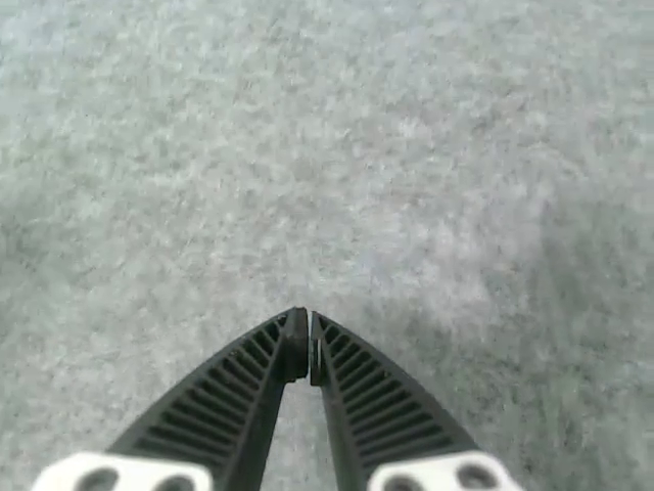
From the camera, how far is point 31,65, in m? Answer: 0.23 meters
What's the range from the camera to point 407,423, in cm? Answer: 9 centimeters
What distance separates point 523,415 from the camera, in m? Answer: 0.15 meters
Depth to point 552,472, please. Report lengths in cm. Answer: 15 centimeters
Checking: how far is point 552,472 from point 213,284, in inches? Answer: 5 inches
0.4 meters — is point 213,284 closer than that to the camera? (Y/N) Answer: Y
